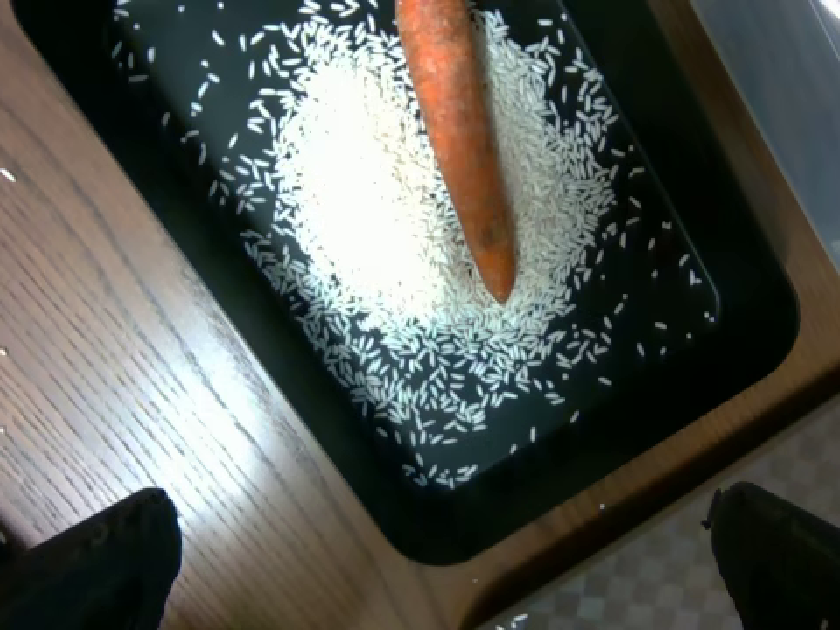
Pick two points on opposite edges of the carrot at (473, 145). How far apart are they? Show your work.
Real span ~ 2.4 cm
Opposite edges: (435, 154), (495, 141)
Span in the image = sqrt((495 - 435)**2 + (154 - 141)**2) = 61 px
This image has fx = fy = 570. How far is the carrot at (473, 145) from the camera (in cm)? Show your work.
Depth = focal length * real span / span in the image = 570 * 2.4 / 61 = 22.4 cm
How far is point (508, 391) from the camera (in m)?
0.256
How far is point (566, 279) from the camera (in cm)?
25.0
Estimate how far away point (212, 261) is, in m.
0.228
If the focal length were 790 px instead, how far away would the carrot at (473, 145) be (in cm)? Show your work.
Depth = focal length * real span / span in the image = 790 * 2.4 / 61 = 31.1 cm
